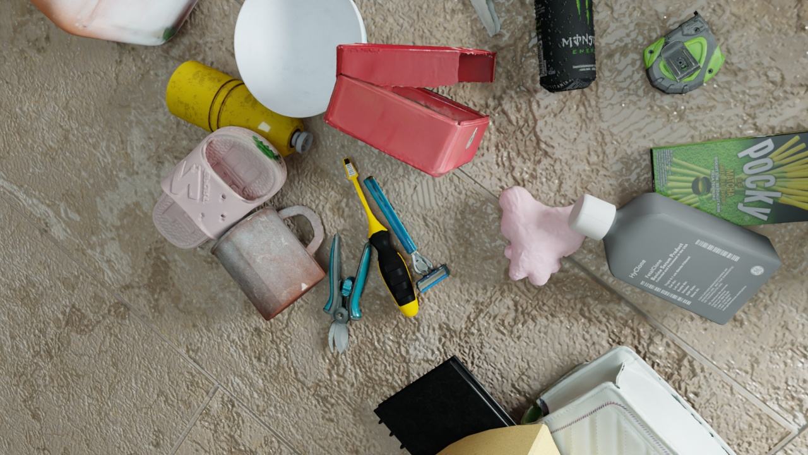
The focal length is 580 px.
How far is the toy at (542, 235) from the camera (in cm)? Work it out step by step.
Opposite edges: (519, 186), (519, 279)
True size ≈ 9.6 cm
Size in the image = 279 - 186 = 93 px
Distance = focal length * true size / size in the image = 580 * 9.6 / 93 = 59.9 cm
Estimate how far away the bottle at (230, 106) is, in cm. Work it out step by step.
Opposite edges: (168, 81), (311, 146)
True size ≈ 17.8 cm
Size in the image = sqrt((311 - 168)^2 + (146 - 81)^2) = 157 px
Distance = focal length * true size / size in the image = 580 * 17.8 / 157 = 65.8 cm
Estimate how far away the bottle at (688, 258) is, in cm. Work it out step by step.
Opposite edges: (572, 206), (761, 287)
True size ≈ 19.2 cm
Size in the image = sqrt((761 - 572)^2 + (287 - 206)^2) = 206 px
Distance = focal length * true size / size in the image = 580 * 19.2 / 206 = 54.1 cm
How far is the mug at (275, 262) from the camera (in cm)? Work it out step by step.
Opposite edges: (236, 283), (319, 218)
True size ≈ 12.4 cm
Size in the image = sqrt((319 - 236)^2 + (283 - 218)^2) = 105 px
Distance = focal length * true size / size in the image = 580 * 12.4 / 105 = 68.5 cm
